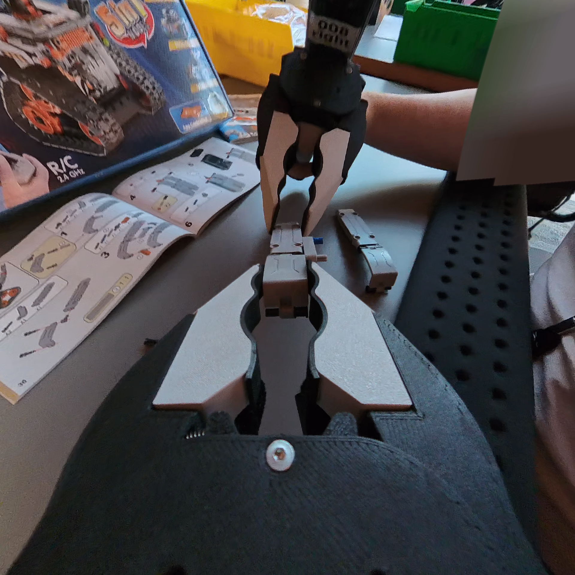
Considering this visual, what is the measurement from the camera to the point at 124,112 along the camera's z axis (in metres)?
0.259

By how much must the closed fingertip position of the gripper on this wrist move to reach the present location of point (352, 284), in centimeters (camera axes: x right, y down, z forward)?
(6.4, 1.2, 8.1)

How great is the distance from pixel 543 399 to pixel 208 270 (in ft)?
0.966

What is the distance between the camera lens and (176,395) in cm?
6.6

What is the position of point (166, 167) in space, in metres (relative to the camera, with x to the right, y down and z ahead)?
(-0.157, -0.155, 0.312)

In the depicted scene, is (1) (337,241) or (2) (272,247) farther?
(1) (337,241)

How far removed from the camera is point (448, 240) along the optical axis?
0.253 metres

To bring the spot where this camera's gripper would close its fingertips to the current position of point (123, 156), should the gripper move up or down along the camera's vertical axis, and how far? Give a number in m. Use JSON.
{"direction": "up", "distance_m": 0.128}

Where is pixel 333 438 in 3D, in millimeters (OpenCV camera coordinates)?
(10, 33, 53)

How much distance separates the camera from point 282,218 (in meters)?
0.282

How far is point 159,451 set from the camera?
0.051m

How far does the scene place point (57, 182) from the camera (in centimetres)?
22.9

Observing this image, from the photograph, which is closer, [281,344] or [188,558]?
[188,558]

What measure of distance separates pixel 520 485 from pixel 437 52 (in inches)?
34.69

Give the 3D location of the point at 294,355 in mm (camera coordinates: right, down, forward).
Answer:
(6, 53, 190)

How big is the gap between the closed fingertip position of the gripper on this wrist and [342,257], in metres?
0.118

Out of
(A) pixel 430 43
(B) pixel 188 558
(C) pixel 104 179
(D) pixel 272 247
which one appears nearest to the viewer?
(B) pixel 188 558

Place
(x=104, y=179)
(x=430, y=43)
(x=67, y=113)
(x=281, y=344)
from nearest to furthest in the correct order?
(x=281, y=344) < (x=67, y=113) < (x=104, y=179) < (x=430, y=43)

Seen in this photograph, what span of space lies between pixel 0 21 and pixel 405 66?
79.7cm

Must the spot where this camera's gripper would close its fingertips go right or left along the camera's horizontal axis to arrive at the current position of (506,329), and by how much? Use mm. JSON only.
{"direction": "right", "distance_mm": 177}

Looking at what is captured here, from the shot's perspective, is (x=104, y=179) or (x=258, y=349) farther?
(x=104, y=179)

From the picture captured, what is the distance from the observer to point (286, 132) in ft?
0.676

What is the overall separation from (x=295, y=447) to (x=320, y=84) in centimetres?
26.0

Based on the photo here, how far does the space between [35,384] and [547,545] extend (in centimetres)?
37.0

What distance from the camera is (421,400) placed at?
6.4cm

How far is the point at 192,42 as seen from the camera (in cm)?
30.1

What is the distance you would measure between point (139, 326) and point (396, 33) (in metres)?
1.206
